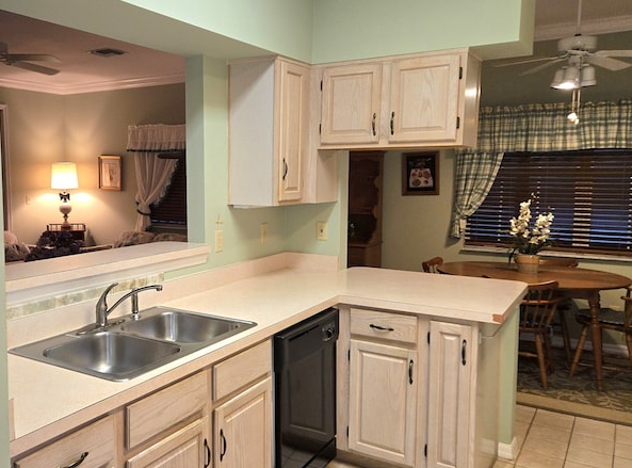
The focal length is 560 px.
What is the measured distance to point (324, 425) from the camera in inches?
105

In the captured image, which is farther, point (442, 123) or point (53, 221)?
point (53, 221)

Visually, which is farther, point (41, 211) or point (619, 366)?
point (41, 211)

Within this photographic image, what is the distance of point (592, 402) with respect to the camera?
371 centimetres

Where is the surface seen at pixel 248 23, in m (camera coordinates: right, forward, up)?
(-0.30, 2.52, 0.95)

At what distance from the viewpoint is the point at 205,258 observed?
2.79 meters

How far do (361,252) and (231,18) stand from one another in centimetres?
363

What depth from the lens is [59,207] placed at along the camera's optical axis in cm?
740

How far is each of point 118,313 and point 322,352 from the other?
3.01ft

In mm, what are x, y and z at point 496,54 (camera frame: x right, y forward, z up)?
(908, 2789, 902)

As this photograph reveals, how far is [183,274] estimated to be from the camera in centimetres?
266

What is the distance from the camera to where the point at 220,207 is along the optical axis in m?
2.90

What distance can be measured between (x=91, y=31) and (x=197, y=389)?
1.47 m

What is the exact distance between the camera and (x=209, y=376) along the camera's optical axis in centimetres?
190

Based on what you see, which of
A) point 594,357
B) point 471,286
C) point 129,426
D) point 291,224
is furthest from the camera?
point 594,357

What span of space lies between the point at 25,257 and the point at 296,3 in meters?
3.80

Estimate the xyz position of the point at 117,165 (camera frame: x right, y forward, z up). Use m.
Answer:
(-2.52, 7.13, 0.87)

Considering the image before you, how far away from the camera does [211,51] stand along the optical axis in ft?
8.79

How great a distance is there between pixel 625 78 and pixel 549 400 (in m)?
2.74

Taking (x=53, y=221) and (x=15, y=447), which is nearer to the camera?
(x=15, y=447)

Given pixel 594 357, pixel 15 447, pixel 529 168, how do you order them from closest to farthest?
pixel 15 447
pixel 594 357
pixel 529 168

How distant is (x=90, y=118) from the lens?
23.9 ft

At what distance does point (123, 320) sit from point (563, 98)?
4.25m
